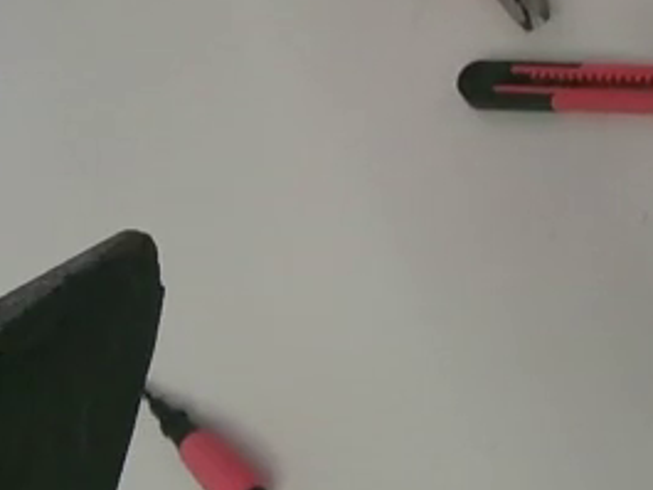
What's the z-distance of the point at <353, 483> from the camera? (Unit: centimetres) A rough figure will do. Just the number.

47

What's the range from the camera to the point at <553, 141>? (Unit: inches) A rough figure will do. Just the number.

19

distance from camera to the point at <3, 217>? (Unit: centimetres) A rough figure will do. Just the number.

69

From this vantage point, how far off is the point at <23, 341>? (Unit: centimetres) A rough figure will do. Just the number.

11

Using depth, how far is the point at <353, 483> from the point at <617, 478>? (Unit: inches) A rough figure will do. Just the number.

5

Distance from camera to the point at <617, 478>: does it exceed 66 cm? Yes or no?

No.

